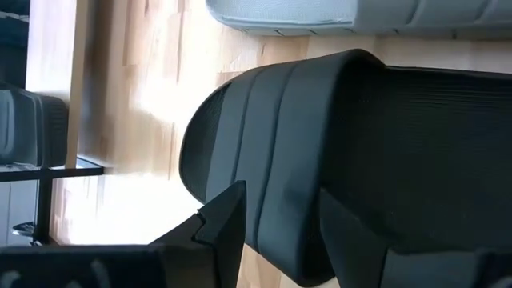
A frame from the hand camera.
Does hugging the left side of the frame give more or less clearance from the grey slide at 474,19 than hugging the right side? More.
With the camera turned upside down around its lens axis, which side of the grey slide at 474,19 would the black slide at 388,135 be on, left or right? Right.
